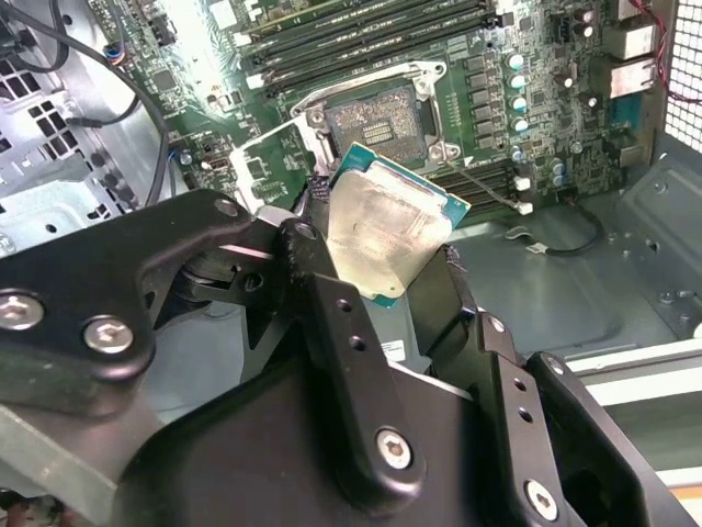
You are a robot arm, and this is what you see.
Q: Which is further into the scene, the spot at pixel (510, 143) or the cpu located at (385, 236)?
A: Looks like the spot at pixel (510, 143).
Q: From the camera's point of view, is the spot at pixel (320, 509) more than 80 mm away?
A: no
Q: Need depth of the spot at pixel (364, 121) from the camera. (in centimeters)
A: Around 28.5 cm.
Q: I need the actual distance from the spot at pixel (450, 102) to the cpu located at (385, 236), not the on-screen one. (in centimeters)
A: 17.2 cm
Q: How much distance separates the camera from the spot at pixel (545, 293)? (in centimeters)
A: Around 26.4 cm.
